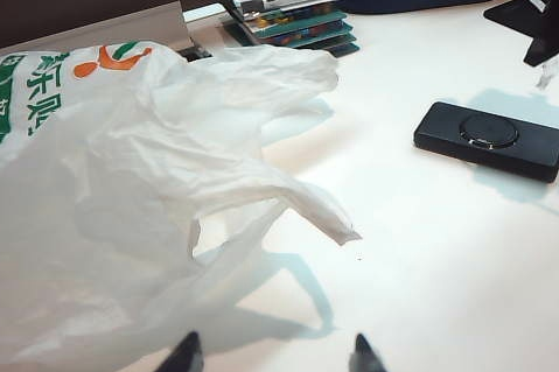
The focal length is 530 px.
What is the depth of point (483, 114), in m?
0.558
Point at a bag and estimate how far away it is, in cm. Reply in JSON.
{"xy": [92, 156], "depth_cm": 31.1}
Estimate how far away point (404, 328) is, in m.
0.385
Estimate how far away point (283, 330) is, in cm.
38.8
